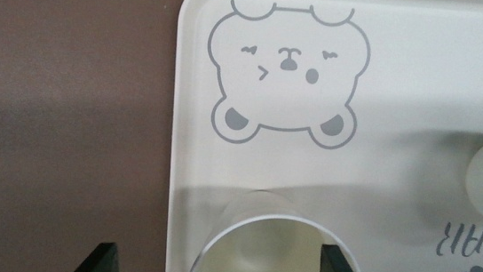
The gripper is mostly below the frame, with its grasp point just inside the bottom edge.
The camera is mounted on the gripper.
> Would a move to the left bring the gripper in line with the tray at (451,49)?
Nope.
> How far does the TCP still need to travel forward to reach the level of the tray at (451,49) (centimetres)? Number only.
6.7
